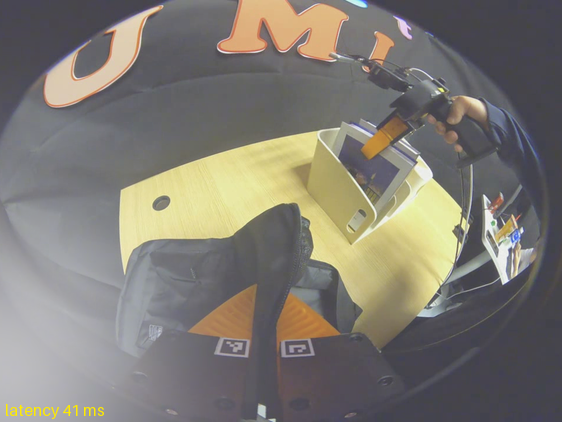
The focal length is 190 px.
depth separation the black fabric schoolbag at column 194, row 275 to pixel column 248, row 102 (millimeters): 175
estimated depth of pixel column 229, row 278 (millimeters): 295
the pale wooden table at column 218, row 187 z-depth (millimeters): 518
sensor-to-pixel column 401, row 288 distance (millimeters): 401
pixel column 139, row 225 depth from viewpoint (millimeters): 404
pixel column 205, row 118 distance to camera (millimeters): 443
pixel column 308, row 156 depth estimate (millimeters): 654
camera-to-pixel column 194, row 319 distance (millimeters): 239
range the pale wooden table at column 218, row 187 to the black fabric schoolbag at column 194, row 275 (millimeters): 311
